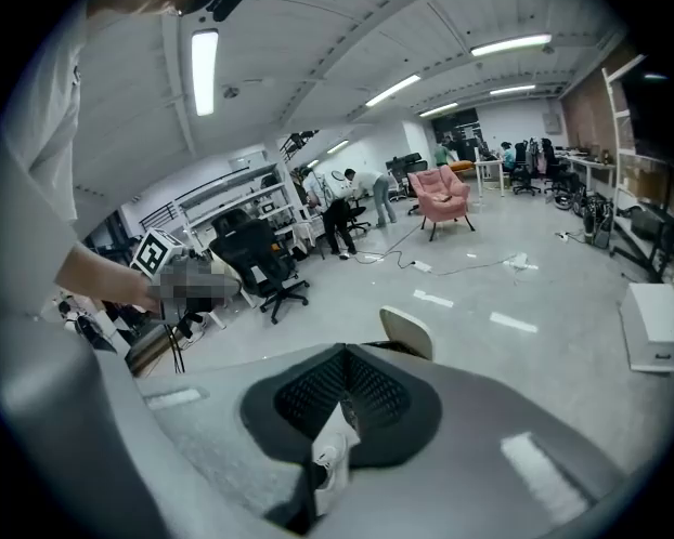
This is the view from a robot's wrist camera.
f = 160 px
Distance, the point at column 249, row 208 to the point at column 261, row 214 (meters)? Leave out the unit.
Answer:
0.34
Camera-to-point at column 466, row 289 range (meters)? Leave out the unit.
Answer:
1.06
What distance separates the point at column 347, row 127 from the camera (meters)? Leave out the unit.
Answer:
3.61
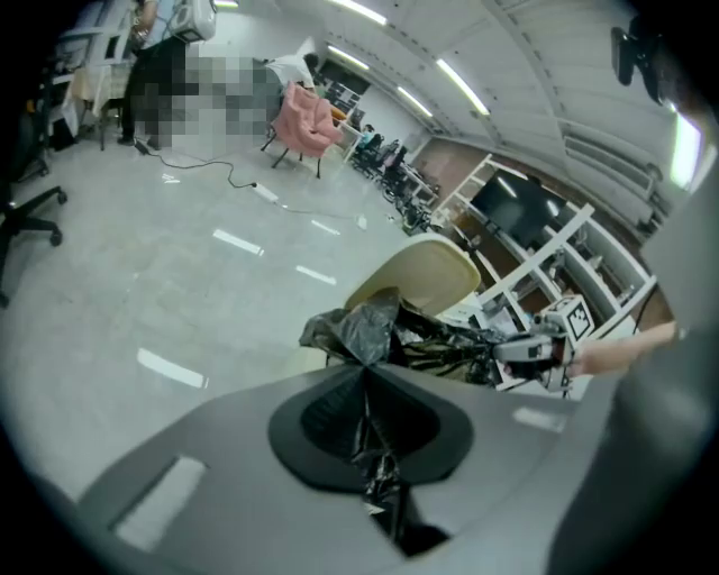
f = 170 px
Distance, the point at column 281, row 308 to the point at column 262, row 179 (meters)? Leave out the unit.
Answer:
1.17
Camera-to-point at column 262, row 179 range (meters)? Leave out the unit.
Answer:
1.15
What distance separates the point at column 466, row 323 from the camera (meters)? Leave out the unit.
Answer:
1.84
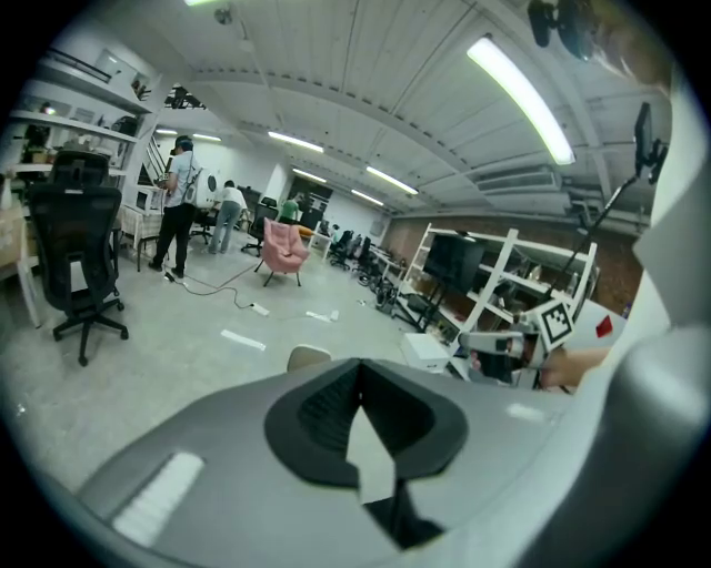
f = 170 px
Distance, the point at column 481, row 283 to the point at column 209, row 251 (meters)? Leave out the unit.
Answer:
4.47
Camera-to-point at column 351, row 290 range (meters)? Leave out the unit.
Answer:
3.52
What distance separates the point at column 329, row 140 from the camera (meters)? Leave out the unit.
Answer:
3.06
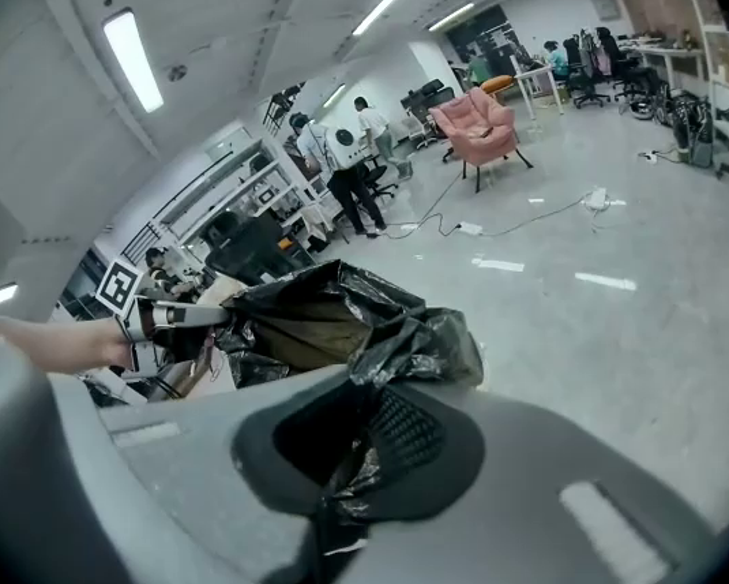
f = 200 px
Distance, the point at column 330, row 164 to the point at column 454, row 142 (meters)? Leave out the unit.
Answer:
1.21
Camera-to-point at column 454, row 142 range (meters)? Leave out the unit.
Answer:
1.55
What distance separates the point at column 330, row 164 from the camera (meters)? Leave out the unit.
Answer:
1.73
